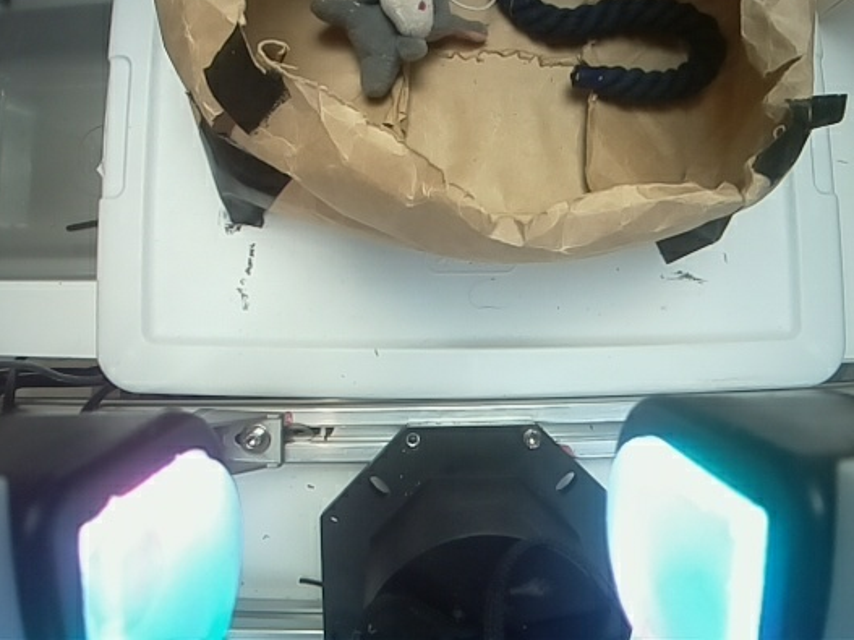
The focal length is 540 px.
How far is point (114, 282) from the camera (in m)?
0.294
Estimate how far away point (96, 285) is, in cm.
29.7
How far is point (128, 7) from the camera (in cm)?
31.3
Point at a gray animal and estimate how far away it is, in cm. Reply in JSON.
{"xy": [396, 15], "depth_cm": 25.9}
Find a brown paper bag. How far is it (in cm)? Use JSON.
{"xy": [485, 161], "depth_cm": 29.5}
